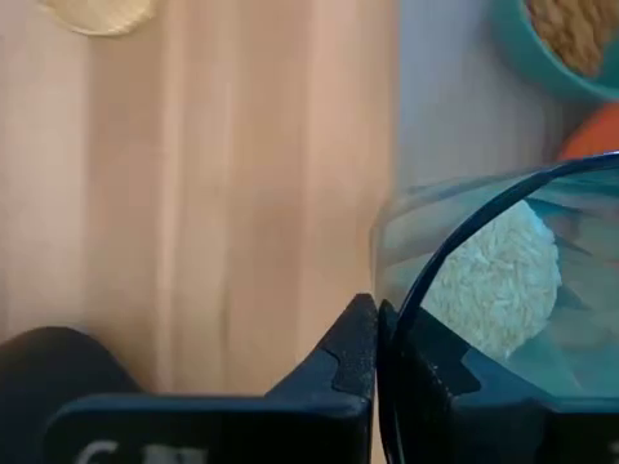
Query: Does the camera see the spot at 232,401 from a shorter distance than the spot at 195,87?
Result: Yes
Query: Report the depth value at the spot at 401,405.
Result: Somewhere near 0.083 meters.
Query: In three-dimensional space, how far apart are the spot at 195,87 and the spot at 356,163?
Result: My estimate is 0.119 meters.
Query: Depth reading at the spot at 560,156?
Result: That's 0.285 meters.
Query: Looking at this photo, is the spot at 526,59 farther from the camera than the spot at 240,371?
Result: No
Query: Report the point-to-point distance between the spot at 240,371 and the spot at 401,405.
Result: Estimated: 0.227 meters.
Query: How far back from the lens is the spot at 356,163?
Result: The camera is 0.288 meters from the spot at 356,163.
